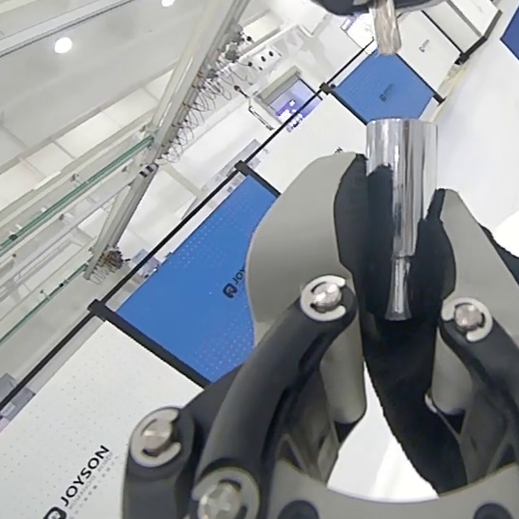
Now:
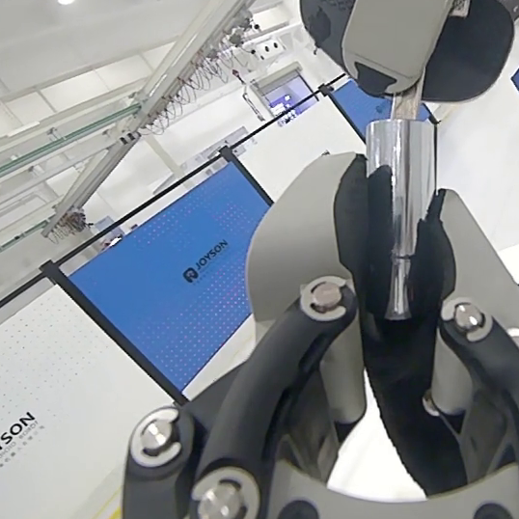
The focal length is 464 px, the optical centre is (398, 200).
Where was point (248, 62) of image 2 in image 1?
[247, 75]
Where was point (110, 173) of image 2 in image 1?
[137, 207]
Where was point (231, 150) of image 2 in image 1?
[246, 163]
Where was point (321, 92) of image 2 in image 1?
[323, 90]
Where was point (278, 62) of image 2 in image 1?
[276, 70]
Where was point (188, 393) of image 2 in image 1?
hidden
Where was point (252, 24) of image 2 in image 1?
[244, 37]
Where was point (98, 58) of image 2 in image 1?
[104, 98]
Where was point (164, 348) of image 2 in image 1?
[218, 364]
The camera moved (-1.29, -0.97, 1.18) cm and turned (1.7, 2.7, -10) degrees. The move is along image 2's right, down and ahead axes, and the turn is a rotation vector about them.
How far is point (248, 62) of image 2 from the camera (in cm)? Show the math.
Match in image 1: (247, 75)
Lens distortion: small
Corrected for the turn = (247, 75) rotated by (-1.7, -2.7, 10) degrees = (247, 61)
Parallax in x = 247 - 248 = -1 px, too small to triangulate
Depth ≈ 636.4 cm
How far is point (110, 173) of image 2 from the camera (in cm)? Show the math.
Match in image 1: (137, 207)
Lens distortion: too large to triangulate
Depth ≈ 577.6 cm
